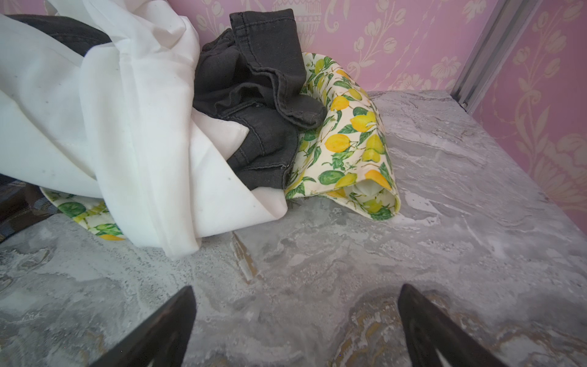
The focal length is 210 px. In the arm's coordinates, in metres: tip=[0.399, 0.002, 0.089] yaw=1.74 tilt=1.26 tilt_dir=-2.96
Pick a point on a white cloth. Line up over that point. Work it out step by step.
White cloth: at (176, 196)
Spot straight below the gripper: (296, 335)
Offset right in the image ≈ -0.085 m
Offset up in the image ≈ 0.067 m
Image right, in the arm's axes = (cos(yaw), sin(yaw)) = (cos(1.74), sin(1.74)) = (-0.168, 0.986)
Image up, in the arm's axes = (-sin(yaw), cos(yaw)) = (-0.986, -0.168)
Move = offset right × image right + offset up × image up = -0.085 × (-0.168, 0.986) + 0.067 × (-0.986, -0.168) = (-0.052, -0.095) m
Goal = tip + move = (0.399, 0.002) + (-0.052, -0.095) = (0.347, -0.093) m
Distance to move = √((-0.052)² + (-0.095)²) = 0.108 m
Lined up before the move (within 0.02 m)? 0.108 ≥ 0.02, so no
